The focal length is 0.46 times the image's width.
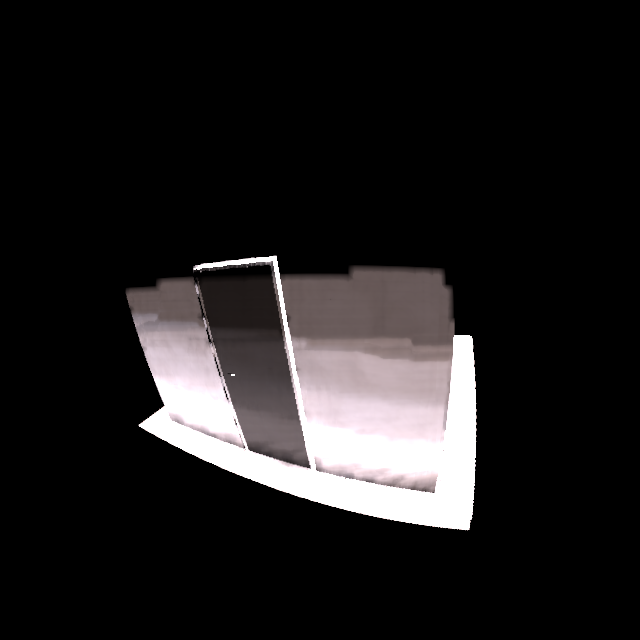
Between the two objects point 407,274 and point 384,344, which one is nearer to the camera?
point 407,274

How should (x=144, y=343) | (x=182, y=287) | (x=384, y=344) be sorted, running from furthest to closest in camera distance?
(x=144, y=343) > (x=182, y=287) > (x=384, y=344)

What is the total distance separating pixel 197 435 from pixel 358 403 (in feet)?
7.641

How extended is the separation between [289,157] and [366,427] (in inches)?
78.99

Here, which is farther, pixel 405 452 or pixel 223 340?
pixel 223 340

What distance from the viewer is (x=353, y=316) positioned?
189.4 cm

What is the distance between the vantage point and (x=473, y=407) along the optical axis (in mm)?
3129

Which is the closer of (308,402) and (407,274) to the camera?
(407,274)

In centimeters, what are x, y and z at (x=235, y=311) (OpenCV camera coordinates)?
(-67.9, -6.8, 231.8)

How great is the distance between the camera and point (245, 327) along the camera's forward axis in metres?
2.334

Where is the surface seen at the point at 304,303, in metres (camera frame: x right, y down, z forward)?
(-0.105, -0.112, 2.014)

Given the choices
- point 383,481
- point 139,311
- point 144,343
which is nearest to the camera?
point 383,481

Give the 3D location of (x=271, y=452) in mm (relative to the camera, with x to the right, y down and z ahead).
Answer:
(-504, 1377, 2848)

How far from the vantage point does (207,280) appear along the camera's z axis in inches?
91.93

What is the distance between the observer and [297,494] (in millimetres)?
2392

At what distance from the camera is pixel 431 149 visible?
4.353 feet

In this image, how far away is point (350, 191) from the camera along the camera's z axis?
160.5 centimetres

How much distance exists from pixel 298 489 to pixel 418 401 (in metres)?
1.445

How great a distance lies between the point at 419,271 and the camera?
161.1 cm

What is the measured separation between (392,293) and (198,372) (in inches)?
84.77

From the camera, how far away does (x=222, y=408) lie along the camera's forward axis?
9.566 ft

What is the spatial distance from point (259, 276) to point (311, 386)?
0.923 metres

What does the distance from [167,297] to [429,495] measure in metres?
3.058
